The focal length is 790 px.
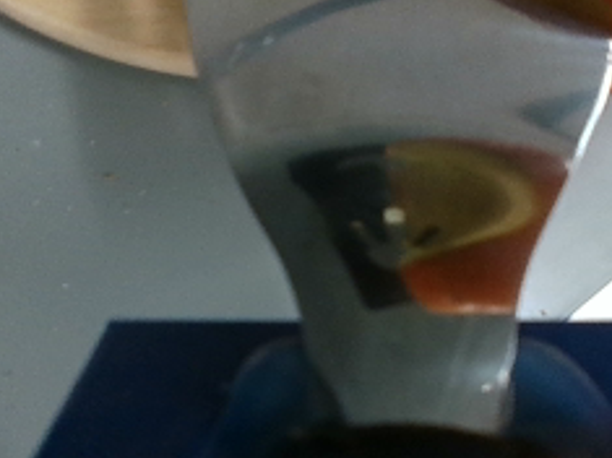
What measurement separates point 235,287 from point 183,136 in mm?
32

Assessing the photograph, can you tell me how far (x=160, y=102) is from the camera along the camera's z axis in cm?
16.0

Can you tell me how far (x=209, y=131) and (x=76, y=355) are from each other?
0.051 m

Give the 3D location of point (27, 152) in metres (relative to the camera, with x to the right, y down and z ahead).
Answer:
(-0.054, -0.015, 0.158)

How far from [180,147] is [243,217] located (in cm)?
1.9

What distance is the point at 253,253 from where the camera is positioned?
15.7 cm

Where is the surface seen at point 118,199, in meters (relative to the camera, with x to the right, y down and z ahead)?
(-0.037, -0.006, 0.158)

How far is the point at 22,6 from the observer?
148 mm

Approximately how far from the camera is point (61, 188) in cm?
15.7

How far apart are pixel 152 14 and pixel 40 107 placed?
31mm

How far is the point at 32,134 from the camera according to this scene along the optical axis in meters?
0.159

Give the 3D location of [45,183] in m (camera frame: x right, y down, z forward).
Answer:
(-0.051, -0.009, 0.157)

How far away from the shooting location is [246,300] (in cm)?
15.6

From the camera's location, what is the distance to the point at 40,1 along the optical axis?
0.148 meters

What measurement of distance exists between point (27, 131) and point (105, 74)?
19 millimetres

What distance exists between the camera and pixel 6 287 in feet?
0.506

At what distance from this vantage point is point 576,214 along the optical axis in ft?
0.533
